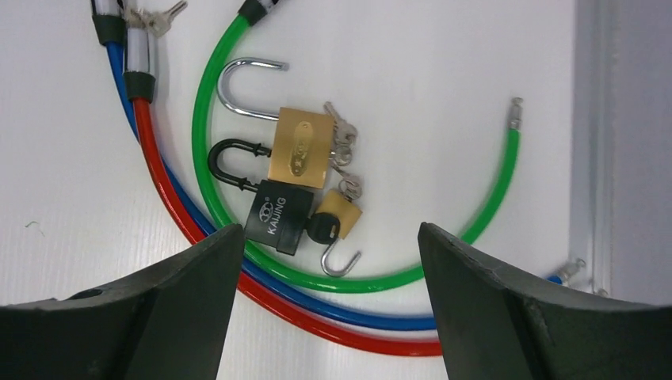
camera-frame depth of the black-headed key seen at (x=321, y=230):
29.5 centimeters
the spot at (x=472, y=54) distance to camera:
33.8 centimeters
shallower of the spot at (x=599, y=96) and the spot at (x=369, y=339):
the spot at (x=369, y=339)
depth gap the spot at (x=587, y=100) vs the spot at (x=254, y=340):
5.2 centimeters
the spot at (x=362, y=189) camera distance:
32.1 centimeters
